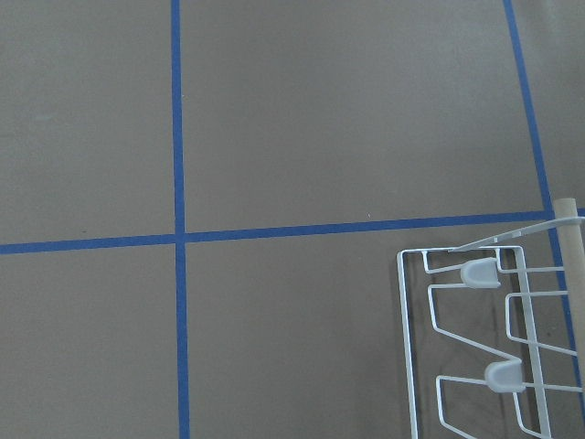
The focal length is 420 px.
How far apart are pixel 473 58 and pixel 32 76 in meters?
0.507

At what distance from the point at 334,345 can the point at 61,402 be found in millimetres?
270

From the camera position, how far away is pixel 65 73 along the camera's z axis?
1.553ft

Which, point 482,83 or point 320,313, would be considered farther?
point 482,83

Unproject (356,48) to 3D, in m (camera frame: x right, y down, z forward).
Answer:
(0.075, -0.202, 0.497)

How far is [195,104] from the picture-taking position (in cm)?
47.4

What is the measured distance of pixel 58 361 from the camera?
41.4cm

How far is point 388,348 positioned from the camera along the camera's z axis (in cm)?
43.1

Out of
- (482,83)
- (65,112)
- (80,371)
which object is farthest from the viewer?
(482,83)

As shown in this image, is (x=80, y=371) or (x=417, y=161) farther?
(x=417, y=161)

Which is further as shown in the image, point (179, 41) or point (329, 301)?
point (179, 41)

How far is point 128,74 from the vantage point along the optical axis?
47.7 centimetres

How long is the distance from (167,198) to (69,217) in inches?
4.01

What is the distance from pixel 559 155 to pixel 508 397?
273 millimetres

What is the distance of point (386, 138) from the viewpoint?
0.476m

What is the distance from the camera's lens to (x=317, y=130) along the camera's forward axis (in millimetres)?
474

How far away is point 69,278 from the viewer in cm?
43.0

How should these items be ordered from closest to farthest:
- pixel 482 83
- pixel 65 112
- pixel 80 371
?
pixel 80 371
pixel 65 112
pixel 482 83

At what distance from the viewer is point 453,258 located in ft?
1.480

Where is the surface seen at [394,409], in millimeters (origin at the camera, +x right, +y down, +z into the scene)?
(101, 186, 420)

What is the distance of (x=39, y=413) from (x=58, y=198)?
0.696 ft

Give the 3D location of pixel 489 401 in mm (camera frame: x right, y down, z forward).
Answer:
(197, 181, 424)

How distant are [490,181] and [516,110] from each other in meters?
0.095
